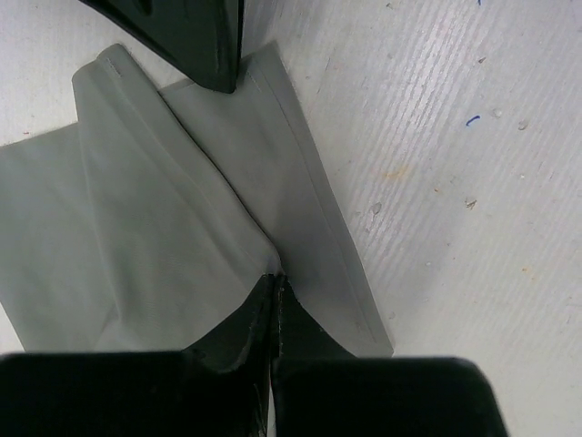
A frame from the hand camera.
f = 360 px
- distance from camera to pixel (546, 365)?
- 15.9 cm
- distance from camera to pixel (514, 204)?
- 13.5 cm
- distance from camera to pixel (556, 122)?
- 12.5 cm
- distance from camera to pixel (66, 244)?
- 15.2 cm
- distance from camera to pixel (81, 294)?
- 15.9 cm
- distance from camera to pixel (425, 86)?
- 12.4 cm
